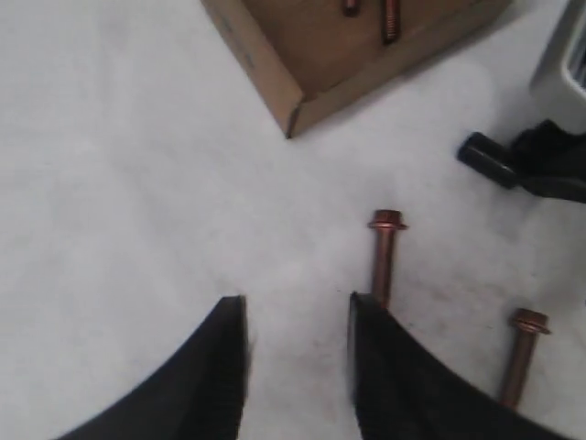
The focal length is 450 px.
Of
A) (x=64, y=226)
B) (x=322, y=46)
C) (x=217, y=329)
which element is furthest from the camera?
(x=322, y=46)

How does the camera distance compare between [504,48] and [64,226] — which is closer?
[64,226]

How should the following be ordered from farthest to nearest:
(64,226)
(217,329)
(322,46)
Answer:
(322,46), (64,226), (217,329)

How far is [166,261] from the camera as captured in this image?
229 millimetres

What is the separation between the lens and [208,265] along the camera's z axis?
0.231 metres

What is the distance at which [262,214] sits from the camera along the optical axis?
0.783 ft

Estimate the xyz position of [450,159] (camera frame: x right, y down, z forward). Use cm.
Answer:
(9.3, -2.6, 25.6)

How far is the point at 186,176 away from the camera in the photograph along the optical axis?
0.779 feet

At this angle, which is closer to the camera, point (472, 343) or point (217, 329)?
point (217, 329)

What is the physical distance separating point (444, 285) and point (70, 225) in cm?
19.8

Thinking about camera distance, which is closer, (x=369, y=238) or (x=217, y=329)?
(x=217, y=329)

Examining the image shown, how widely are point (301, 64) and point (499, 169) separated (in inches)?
4.77

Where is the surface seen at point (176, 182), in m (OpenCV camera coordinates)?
(-0.058, -0.011, 0.236)

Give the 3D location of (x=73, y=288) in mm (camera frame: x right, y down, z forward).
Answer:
(-105, 41, 222)

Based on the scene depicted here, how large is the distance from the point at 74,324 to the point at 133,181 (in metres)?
0.076

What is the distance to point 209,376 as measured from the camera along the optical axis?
3.08 inches

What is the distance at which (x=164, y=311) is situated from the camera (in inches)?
8.87

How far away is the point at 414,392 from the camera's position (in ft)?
0.237

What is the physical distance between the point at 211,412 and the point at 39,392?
0.183 metres

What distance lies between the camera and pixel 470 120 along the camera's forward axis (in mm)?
261

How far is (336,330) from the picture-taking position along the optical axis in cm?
23.3

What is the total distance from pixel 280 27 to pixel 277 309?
156 mm

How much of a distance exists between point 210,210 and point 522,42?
21.1 centimetres
